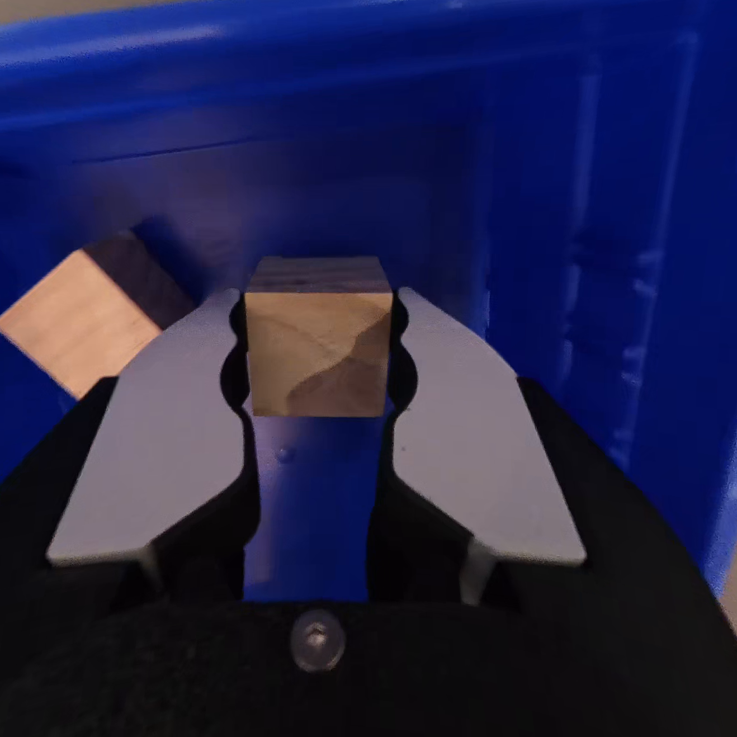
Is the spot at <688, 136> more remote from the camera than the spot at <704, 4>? Yes
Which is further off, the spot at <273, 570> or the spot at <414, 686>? The spot at <273, 570>
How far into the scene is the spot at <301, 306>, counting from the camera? About 11.7 cm
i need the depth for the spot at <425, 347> About 10.3 cm
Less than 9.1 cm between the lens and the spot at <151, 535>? Yes
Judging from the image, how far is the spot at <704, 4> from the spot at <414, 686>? About 9.7 cm
